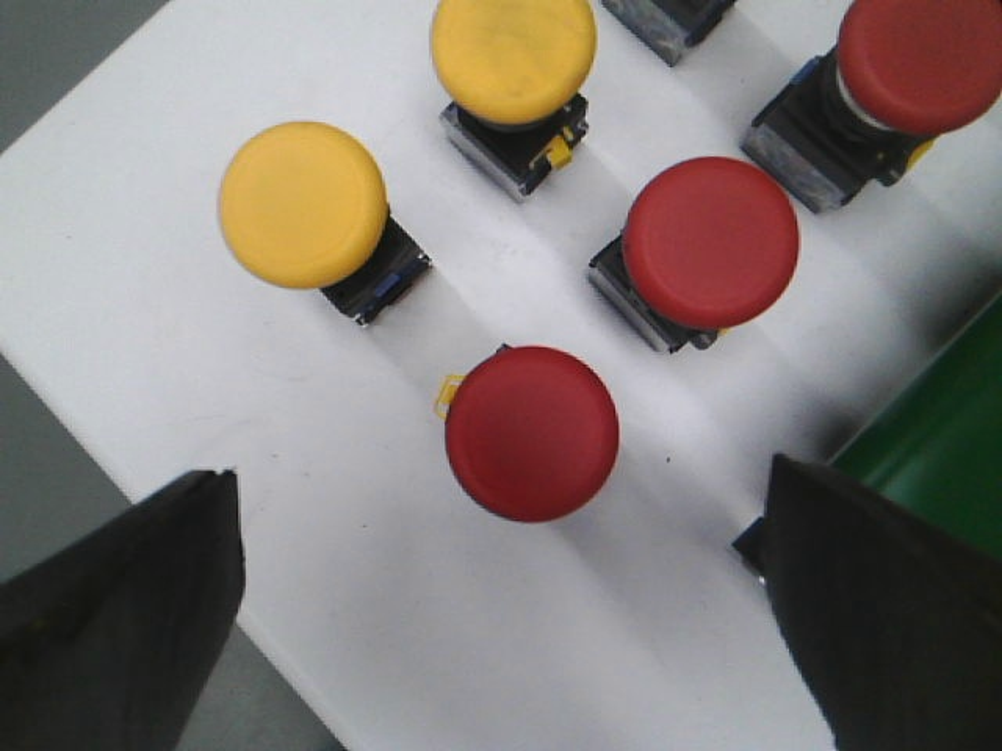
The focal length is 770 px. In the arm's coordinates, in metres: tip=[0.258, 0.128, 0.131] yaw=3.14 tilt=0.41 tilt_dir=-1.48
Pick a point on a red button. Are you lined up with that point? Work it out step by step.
Red button: at (529, 426)
Where the gripper would land: (502, 507)
Gap right in the picture: about 0.006 m
Gap up in the picture: about 0.018 m
Picture right, in the arm's axes = (cos(yaw), sin(yaw)) = (cos(3.14), sin(3.14)) = (-1.000, 0.002)
Picture up, in the arm's axes = (-sin(yaw), cos(yaw)) = (-0.002, -1.000)
Move = gap right * picture right + gap up * picture up = 0.006 * (-1.000, 0.002) + 0.018 * (-0.002, -1.000) = (-0.006, -0.018) m
Goal = tip + move = (0.258, 0.128) + (-0.006, -0.018) = (0.252, 0.110) m
Distance to move = sqrt((-0.006)^2 + (-0.018)^2) = 0.019 m
Lined up (within 0.02 m)? 0.019 < 0.02, so yes
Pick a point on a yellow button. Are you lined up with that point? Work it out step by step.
Yellow button: at (304, 210)
Where the gripper would land: (502, 507)
Gap right in the picture: about -0.046 m
Gap up in the picture: about 0.064 m
Picture right, in the arm's axes = (cos(yaw), sin(yaw)) = (cos(3.14), sin(3.14)) = (-1.000, 0.002)
Picture up, in the arm's axes = (-sin(yaw), cos(yaw)) = (-0.002, -1.000)
Move = gap right * picture right + gap up * picture up = -0.046 * (-1.000, 0.002) + 0.064 * (-0.002, -1.000) = (0.046, -0.064) m
Goal = tip + move = (0.258, 0.128) + (0.046, -0.064) = (0.304, 0.064) m
Distance to move = sqrt(0.046^2 + (-0.064)^2) = 0.079 m
Lined up (within 0.02 m)? 0.079 >= 0.02, so no
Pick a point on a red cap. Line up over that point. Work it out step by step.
Red cap: at (711, 238)
Where the gripper would land: (502, 507)
Gap right in the picture: about 0.044 m
Gap up in the picture: about 0.060 m
Picture right, in the arm's axes = (cos(yaw), sin(yaw)) = (cos(3.14), sin(3.14)) = (-1.000, 0.002)
Picture up, in the arm's axes = (-sin(yaw), cos(yaw)) = (-0.002, -1.000)
Move = gap right * picture right + gap up * picture up = 0.044 * (-1.000, 0.002) + 0.060 * (-0.002, -1.000) = (-0.044, -0.060) m
Goal = tip + move = (0.258, 0.128) + (-0.044, -0.060) = (0.214, 0.068) m
Distance to move = sqrt((-0.044)^2 + (-0.060)^2) = 0.074 m
Lined up before moving (within 0.02 m)? 0.074 >= 0.02, so no
